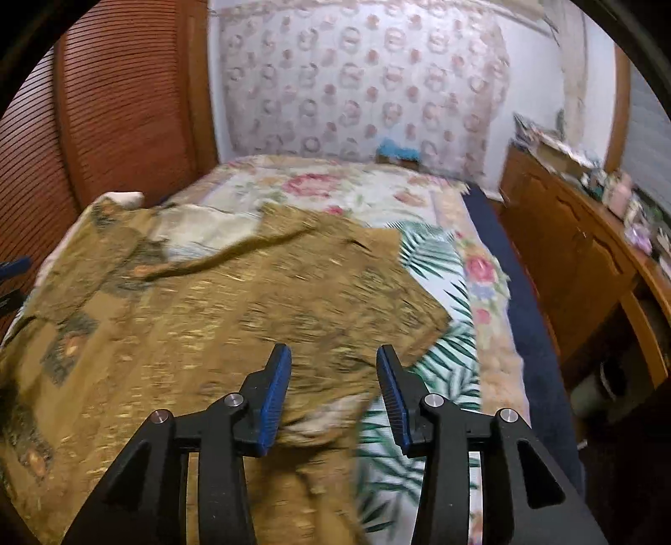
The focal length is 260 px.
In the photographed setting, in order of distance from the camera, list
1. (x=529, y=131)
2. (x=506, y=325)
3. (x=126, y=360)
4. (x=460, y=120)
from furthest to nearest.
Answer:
(x=460, y=120), (x=529, y=131), (x=506, y=325), (x=126, y=360)

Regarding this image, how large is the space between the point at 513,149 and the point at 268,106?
6.365 ft

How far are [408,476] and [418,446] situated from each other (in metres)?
0.084

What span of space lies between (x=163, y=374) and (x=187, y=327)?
47 millimetres

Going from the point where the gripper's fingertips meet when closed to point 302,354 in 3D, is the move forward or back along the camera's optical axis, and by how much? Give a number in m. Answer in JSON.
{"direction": "forward", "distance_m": 0.027}

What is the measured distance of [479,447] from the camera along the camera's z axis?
0.202ft

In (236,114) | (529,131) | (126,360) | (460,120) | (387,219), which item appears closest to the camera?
(126,360)

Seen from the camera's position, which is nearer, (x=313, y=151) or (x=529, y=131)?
(x=529, y=131)

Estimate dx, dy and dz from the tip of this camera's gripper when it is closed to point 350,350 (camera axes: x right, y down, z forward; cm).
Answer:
(0.9, 0.4, 2.9)

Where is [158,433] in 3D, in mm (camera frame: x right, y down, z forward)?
(-51, 43, 54)

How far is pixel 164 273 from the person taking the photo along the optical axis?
0.229m

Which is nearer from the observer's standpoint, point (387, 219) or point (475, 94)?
point (387, 219)

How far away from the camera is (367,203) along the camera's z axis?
94.7 centimetres

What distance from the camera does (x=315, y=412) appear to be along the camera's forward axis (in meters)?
0.129

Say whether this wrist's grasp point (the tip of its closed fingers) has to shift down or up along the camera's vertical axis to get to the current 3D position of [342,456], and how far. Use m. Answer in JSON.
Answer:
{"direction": "down", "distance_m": 0.054}

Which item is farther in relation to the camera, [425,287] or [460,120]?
[460,120]

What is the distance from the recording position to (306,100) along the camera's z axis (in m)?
1.597

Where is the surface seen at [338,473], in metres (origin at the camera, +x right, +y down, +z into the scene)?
(0.003, 0.097, 0.108)

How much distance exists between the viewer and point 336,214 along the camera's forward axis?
878mm

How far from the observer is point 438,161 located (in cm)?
168.7

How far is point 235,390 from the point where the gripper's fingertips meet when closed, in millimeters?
78

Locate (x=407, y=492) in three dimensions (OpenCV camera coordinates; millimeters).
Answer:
(42, 117, 107)

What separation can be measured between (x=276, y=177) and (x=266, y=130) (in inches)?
41.05

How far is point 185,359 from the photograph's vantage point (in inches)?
6.64

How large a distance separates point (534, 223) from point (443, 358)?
5.204ft

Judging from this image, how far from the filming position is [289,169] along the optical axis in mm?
1227

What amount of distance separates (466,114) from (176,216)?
77.28 inches
